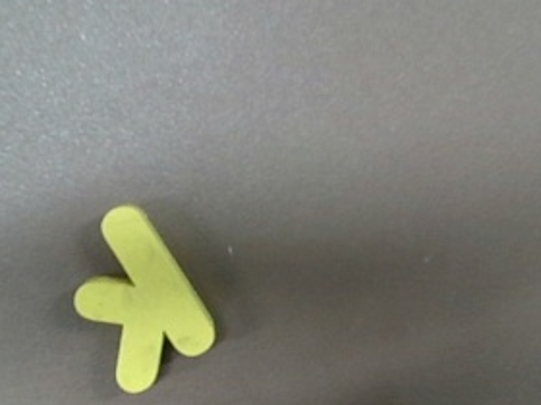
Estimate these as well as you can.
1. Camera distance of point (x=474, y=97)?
6.3 inches.
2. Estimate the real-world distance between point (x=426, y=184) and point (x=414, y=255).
0.6 inches.
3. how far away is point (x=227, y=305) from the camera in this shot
6.1 inches.
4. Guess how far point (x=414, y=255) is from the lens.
6.3 inches.
